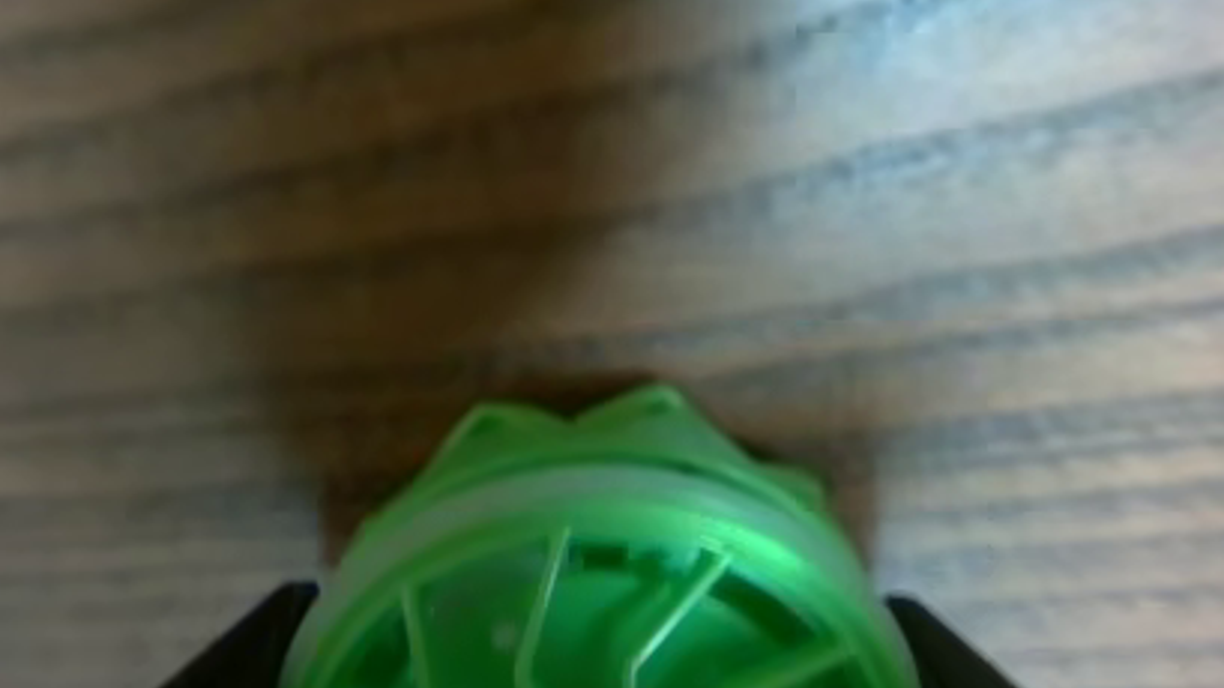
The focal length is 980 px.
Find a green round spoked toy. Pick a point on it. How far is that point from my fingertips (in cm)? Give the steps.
Where the fingertips would meet: pixel (598, 630), depth ~ 9.5 cm
Green round spoked toy: pixel (600, 644), depth ~ 7.3 cm
Ahead = object depth - fingertip depth = 7.3 - 9.5 = -2.2 cm
Right of the fingertips ~ 0.0 cm
Down from the fingertips ~ -0.7 cm
Straight-line distance = sqrt(ahead**2 + right**2 + down**2) = sqrt((-2.2)**2 + 0.0**2 + (-0.7)**2) = 2.3 cm
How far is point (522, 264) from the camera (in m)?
0.092
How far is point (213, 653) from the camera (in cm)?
7.6
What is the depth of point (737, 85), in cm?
8.6
